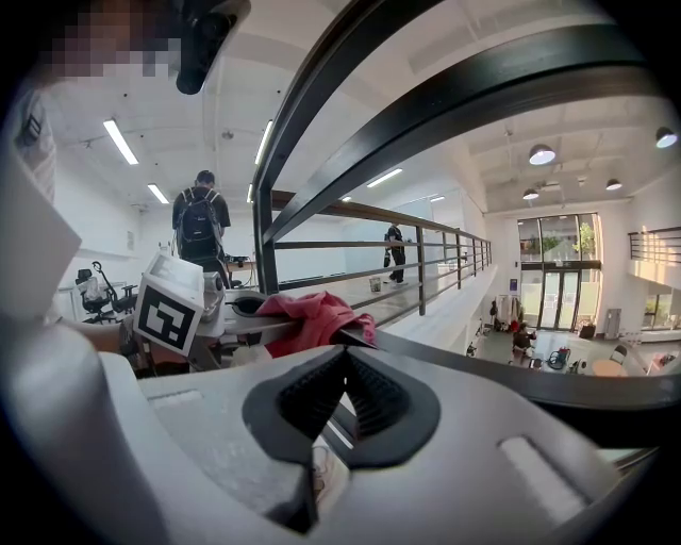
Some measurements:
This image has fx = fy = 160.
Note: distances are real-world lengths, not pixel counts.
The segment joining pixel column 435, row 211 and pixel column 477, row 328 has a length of 3.29 m.
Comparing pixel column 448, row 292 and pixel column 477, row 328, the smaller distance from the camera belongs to pixel column 448, row 292.
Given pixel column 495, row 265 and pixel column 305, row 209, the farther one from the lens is pixel column 495, row 265.
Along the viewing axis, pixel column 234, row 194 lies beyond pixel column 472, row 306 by 2.46 m.
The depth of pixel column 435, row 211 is 4.17 m.
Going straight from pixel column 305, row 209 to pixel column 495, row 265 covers 6.86 m.
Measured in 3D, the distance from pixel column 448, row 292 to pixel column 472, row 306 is 0.45 m.
